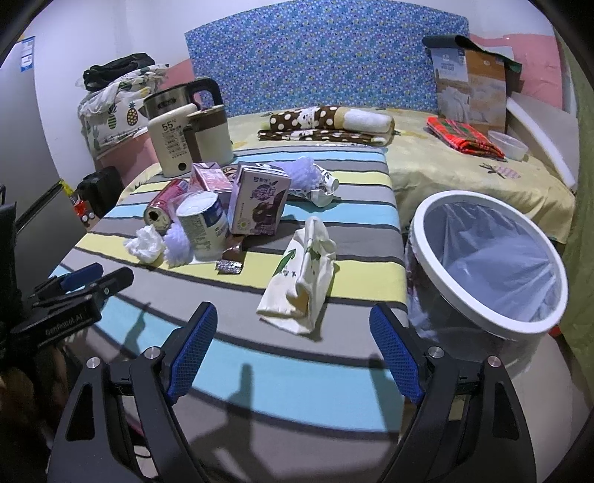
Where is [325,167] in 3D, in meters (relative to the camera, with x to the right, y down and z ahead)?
(0.064, -0.143, 0.391)

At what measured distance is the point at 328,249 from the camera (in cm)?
19.6

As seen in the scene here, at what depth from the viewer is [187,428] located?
0.357 ft

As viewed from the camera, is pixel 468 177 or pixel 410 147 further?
pixel 410 147

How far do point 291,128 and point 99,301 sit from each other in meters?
0.839

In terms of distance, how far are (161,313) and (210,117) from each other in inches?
15.43

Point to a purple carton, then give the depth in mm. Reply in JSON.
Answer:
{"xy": [258, 201], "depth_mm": 226}

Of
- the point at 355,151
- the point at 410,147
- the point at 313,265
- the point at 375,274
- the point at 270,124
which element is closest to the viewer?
the point at 313,265

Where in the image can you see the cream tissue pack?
(300, 282)

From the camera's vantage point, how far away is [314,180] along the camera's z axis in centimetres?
26.9

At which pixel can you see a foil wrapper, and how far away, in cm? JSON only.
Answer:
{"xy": [228, 266], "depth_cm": 22.2}

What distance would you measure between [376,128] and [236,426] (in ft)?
2.666

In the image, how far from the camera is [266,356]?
0.152 meters

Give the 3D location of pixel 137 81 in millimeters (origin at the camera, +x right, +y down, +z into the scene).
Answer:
(-811, -877, 771)

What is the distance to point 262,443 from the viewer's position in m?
0.102

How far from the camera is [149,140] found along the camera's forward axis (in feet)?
3.120

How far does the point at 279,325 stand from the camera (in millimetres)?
170

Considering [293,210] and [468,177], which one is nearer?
[293,210]

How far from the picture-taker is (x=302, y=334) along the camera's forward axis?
163mm

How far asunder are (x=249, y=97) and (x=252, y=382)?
1633 mm
